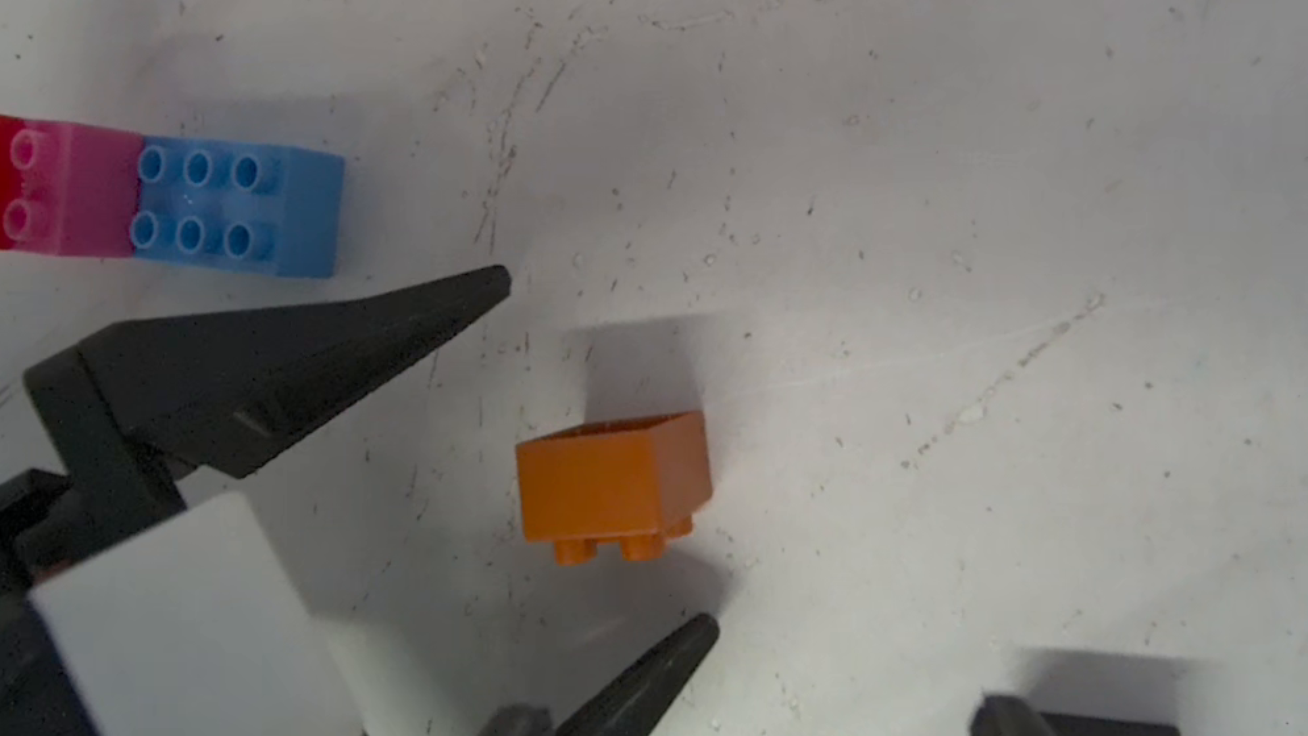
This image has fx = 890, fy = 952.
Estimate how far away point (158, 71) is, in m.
0.265
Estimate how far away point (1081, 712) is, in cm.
18.2
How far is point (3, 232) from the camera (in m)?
0.222
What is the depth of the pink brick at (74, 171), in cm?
21.1
